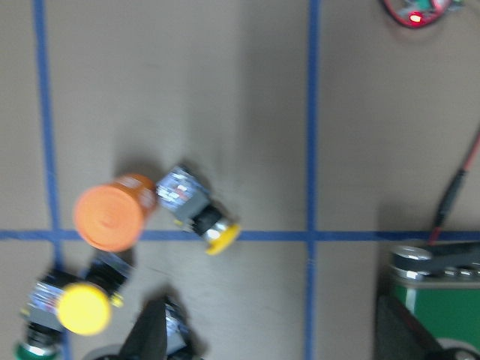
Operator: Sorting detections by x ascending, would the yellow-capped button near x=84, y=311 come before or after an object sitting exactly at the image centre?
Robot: Before
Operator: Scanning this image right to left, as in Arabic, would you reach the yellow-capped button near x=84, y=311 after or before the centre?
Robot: After
